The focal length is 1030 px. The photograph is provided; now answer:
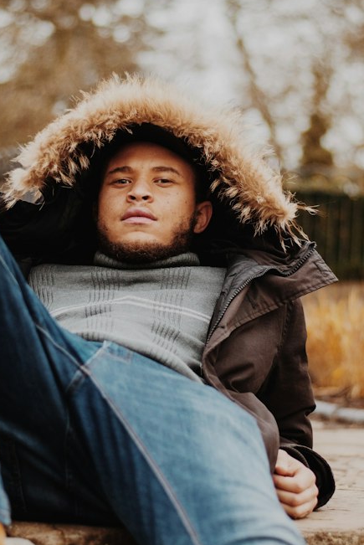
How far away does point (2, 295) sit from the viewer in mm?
1863

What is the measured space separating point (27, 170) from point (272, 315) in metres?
0.69

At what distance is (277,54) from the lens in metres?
18.7

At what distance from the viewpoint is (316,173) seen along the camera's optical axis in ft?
34.6

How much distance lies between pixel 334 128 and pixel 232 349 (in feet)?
55.2

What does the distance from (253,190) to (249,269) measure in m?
0.25

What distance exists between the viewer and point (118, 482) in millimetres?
1848

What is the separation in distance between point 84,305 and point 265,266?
414 mm

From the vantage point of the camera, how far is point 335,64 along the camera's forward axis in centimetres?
1834

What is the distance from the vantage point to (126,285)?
7.90 ft

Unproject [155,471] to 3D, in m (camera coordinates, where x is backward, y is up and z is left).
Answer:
(-1.78, -0.34, 0.05)

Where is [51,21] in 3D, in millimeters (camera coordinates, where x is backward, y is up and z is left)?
(-17315, 4200, 2179)

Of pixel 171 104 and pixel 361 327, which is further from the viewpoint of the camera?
pixel 361 327

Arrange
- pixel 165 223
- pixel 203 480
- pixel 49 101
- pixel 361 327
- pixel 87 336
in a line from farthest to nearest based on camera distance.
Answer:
pixel 49 101 → pixel 361 327 → pixel 165 223 → pixel 87 336 → pixel 203 480

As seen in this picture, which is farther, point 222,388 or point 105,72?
point 105,72

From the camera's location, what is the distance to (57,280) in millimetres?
2450

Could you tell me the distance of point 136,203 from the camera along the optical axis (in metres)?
2.47

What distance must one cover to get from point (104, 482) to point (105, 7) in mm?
17128

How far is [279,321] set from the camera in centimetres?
231

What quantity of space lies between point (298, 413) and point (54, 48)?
626 inches

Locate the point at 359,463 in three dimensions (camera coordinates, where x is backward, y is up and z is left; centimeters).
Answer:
(-348, -65, -60)

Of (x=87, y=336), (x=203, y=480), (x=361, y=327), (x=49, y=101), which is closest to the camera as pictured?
(x=203, y=480)

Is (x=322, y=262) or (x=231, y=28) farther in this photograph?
(x=231, y=28)
